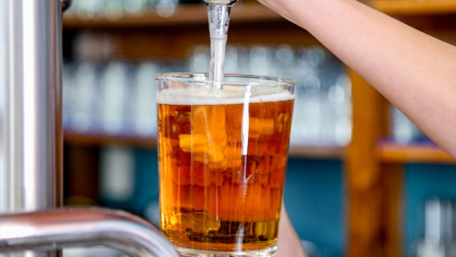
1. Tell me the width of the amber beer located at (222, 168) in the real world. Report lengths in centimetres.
7.8 centimetres
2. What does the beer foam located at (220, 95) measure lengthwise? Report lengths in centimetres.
8.6 centimetres
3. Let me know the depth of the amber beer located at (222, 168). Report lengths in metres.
0.543 metres
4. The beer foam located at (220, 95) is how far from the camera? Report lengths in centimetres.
54.2 centimetres
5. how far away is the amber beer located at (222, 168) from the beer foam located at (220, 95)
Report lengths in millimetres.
46 millimetres
